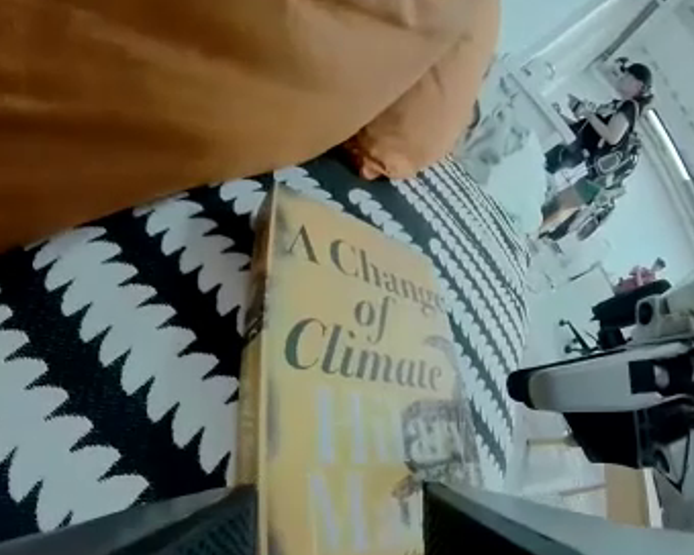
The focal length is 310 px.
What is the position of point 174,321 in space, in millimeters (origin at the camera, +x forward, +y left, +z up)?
(149, 91, -21)

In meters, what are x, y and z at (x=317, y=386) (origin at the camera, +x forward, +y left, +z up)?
(0.142, 0.014, -0.053)

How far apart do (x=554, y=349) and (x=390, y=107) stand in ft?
7.624

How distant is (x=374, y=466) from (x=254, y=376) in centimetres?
7.5

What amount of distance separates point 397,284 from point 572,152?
229.8 cm

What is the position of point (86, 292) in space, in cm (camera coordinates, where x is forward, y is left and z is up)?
(13.0, 13.2, -0.2)

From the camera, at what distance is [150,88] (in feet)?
0.322

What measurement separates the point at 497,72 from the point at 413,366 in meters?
1.010

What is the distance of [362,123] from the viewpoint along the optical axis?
0.994ft

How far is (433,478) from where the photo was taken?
0.151 meters

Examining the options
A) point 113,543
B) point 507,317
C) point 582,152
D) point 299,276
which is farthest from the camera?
point 582,152

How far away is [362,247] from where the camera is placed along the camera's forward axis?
0.753 ft

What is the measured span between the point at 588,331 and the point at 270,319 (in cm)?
341.3

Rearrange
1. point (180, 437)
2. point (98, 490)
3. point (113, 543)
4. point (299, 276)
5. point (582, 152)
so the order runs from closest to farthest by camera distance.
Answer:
point (113, 543)
point (98, 490)
point (180, 437)
point (299, 276)
point (582, 152)

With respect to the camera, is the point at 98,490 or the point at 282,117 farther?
the point at 282,117

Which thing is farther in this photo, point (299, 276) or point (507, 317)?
point (507, 317)

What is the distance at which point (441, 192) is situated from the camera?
1.894ft

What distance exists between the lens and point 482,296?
16.92 inches

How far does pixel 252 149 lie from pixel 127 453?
191 millimetres

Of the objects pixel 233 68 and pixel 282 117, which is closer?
pixel 233 68

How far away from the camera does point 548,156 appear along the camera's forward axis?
188.8 centimetres

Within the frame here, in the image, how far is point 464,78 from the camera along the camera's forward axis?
0.394m

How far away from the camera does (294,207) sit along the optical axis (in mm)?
208
